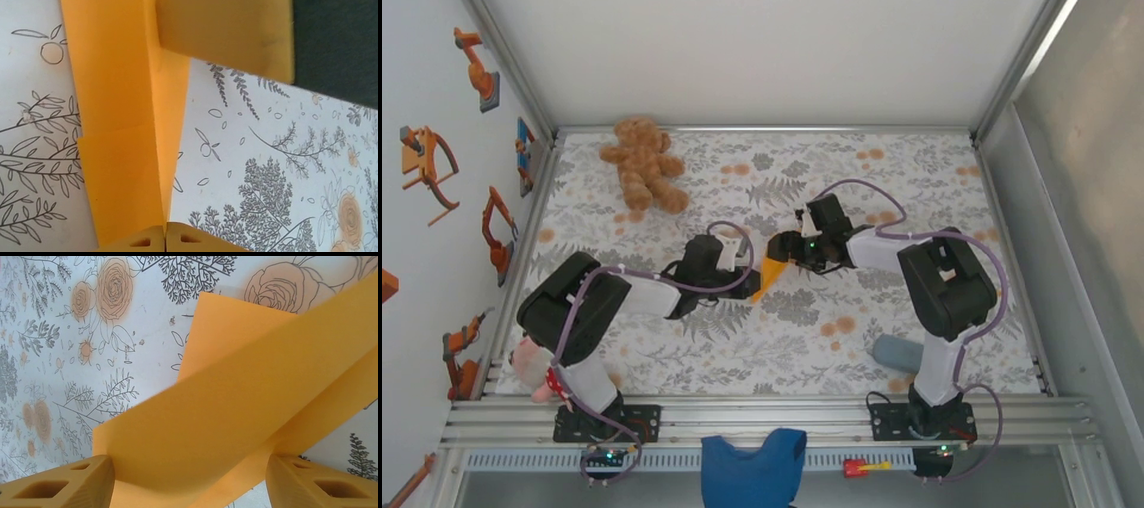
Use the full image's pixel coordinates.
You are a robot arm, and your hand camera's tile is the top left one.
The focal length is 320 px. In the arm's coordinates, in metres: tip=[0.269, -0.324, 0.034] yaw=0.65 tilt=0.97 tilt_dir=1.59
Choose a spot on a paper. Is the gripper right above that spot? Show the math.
Paper: at (118, 89)
Spot straight below the gripper: (117, 236)
Offset right in the image ≈ -0.011 m
Offset up in the image ≈ 0.048 m
Image right, in the arm's axes = (cos(yaw), sin(yaw)) = (cos(0.65), sin(0.65)) = (0.796, 0.605)
Image up, in the arm's axes = (-sin(yaw), cos(yaw)) = (-0.605, 0.796)
Move = offset right · image right + offset up · image up = -0.011 · (0.796, 0.605) + 0.048 · (-0.605, 0.796) = (-0.038, 0.032) m
New position = tip + move = (0.269, -0.324) + (-0.038, 0.032) = (0.231, -0.292) m
Length of the move = √((-0.038)² + 0.032²) = 0.050 m
Lined up (within 0.02 m)? 0.050 ≥ 0.02, so no
